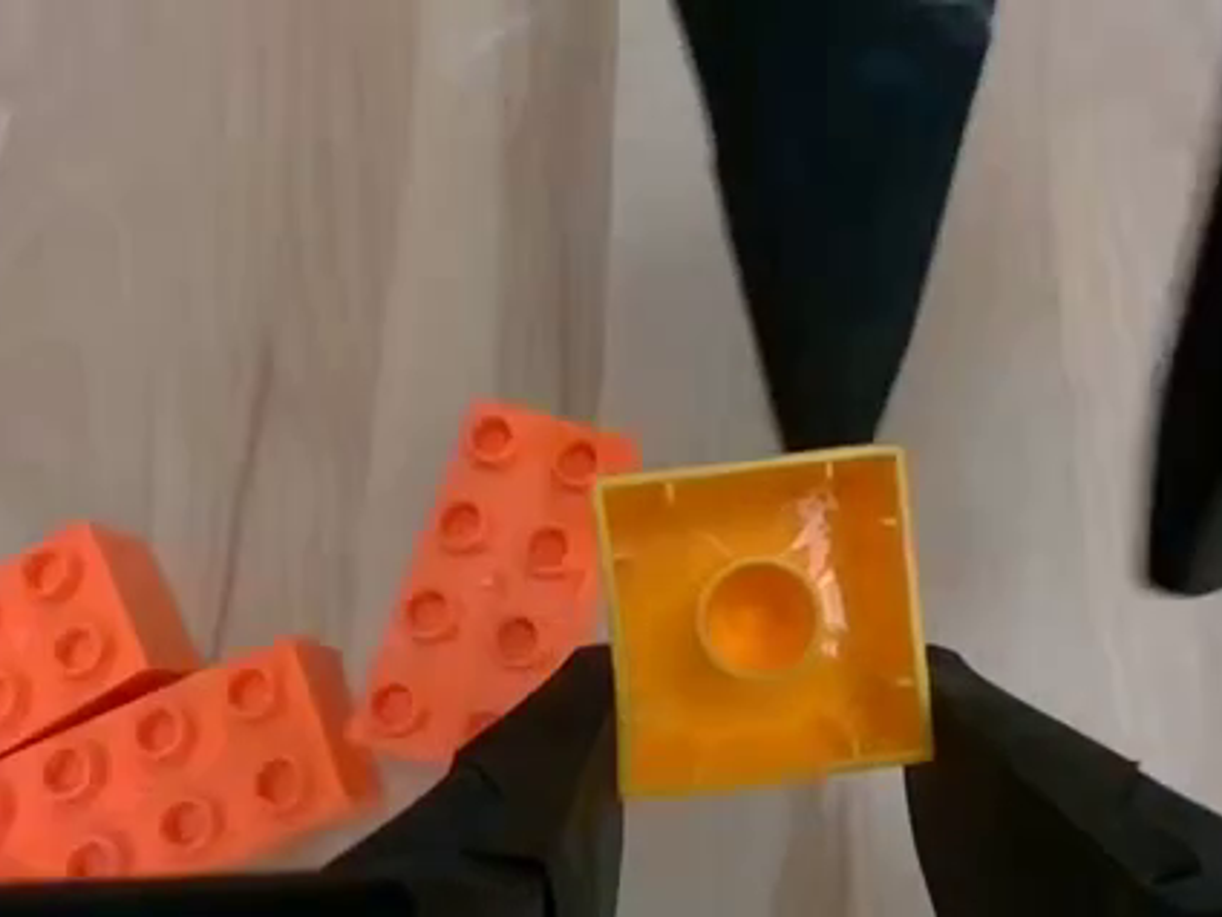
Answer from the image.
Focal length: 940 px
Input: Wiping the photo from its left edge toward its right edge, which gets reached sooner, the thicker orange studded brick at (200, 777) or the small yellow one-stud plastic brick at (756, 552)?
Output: the thicker orange studded brick
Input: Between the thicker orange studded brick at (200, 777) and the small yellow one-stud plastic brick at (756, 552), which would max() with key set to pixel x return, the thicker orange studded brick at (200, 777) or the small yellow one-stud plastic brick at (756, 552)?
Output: the small yellow one-stud plastic brick
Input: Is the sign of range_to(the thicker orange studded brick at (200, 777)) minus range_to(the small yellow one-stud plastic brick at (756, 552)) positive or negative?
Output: positive
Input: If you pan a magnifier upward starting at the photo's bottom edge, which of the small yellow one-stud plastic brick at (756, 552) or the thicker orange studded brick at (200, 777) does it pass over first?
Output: the thicker orange studded brick
